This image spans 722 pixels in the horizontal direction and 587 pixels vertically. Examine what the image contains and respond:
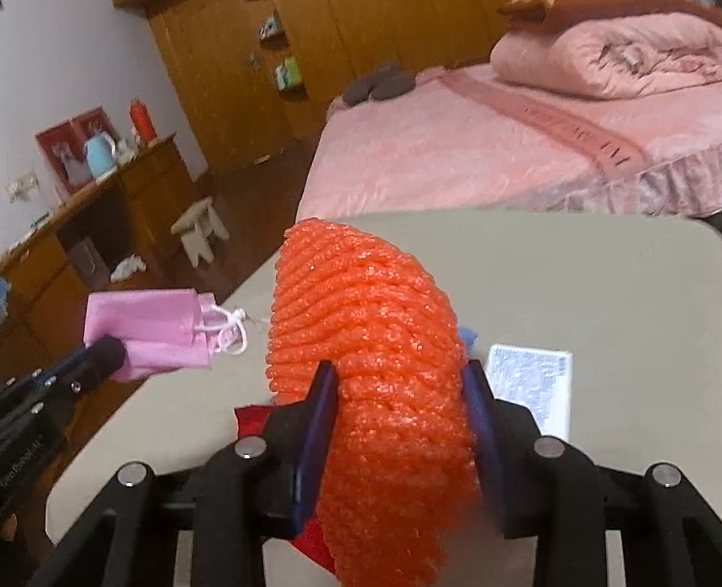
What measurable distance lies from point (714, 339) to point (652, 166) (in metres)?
0.557

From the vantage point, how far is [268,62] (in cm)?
292.3

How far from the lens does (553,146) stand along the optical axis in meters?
0.713

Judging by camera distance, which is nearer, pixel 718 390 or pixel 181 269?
pixel 718 390

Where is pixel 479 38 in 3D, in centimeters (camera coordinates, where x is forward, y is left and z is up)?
(262.2, -90.2, 201.9)

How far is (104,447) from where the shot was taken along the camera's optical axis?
362 mm

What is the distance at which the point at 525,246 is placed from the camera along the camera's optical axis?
1.278ft

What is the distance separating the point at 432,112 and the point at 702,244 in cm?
103.0

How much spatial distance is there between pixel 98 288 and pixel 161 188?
2.819 ft

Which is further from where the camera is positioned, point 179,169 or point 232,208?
point 232,208

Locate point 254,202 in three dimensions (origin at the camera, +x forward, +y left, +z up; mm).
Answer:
(2681, 746, 624)

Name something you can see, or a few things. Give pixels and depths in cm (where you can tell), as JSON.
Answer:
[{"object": "white printed packet", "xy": [531, 386], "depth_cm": 22.6}, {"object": "orange foam net", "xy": [376, 396]}]

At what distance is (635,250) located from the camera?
0.320 metres

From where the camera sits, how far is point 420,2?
97.08 inches

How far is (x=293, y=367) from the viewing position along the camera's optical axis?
0.153 m

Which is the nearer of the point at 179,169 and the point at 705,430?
the point at 705,430

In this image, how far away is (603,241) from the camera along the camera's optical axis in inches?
13.68

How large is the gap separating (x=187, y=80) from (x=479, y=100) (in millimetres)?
3216
